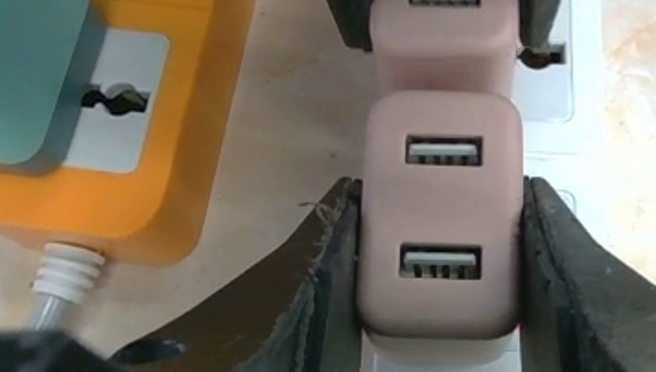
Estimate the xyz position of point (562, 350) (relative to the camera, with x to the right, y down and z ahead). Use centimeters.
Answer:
(2.2, 1.5, 7.4)

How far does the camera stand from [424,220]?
0.12m

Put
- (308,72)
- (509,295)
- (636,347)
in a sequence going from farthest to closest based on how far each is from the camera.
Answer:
1. (308,72)
2. (509,295)
3. (636,347)

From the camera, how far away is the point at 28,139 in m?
0.17

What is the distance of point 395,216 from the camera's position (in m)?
0.12

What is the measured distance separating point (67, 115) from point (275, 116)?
53 mm

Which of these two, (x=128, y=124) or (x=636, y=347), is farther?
(x=128, y=124)

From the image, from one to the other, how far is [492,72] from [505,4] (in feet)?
0.04

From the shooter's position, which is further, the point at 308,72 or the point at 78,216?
the point at 308,72

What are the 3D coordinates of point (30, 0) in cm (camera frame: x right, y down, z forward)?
(-5.5, -3.5, 15.5)

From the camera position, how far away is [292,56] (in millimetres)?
216

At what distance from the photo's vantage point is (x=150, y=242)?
0.610ft

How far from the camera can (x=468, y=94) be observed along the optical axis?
128 millimetres

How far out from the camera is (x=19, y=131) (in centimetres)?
16.3

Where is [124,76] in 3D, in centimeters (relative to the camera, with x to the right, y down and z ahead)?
(-4.5, -2.5, 18.6)

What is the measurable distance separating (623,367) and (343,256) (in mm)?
55

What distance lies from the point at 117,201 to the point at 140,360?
0.352ft

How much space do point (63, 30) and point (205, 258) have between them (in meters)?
0.07

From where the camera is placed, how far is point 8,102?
0.512ft

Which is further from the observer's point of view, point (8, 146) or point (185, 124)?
point (185, 124)

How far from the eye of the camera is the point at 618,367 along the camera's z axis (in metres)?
0.07

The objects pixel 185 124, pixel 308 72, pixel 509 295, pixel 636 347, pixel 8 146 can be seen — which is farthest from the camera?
pixel 308 72
